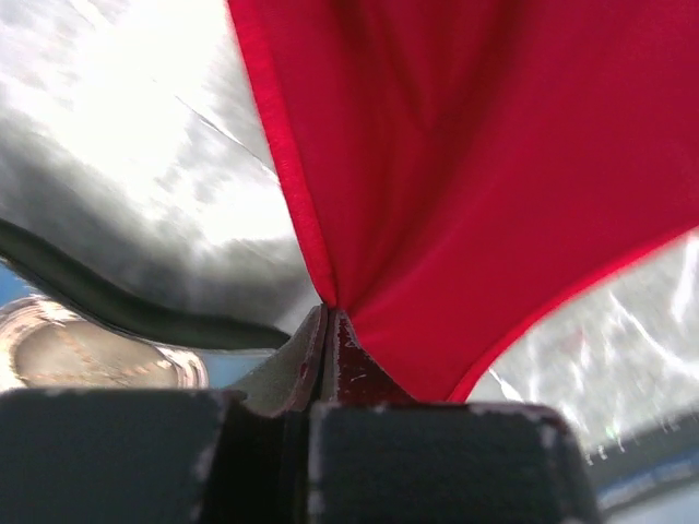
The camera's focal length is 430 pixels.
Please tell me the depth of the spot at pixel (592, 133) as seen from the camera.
0.167 metres

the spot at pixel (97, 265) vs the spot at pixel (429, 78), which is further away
the spot at pixel (97, 265)

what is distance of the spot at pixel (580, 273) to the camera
0.202 metres

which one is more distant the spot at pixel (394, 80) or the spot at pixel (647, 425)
the spot at pixel (647, 425)

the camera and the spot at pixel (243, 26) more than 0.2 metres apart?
nope

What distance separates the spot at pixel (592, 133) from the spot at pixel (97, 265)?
0.213 metres

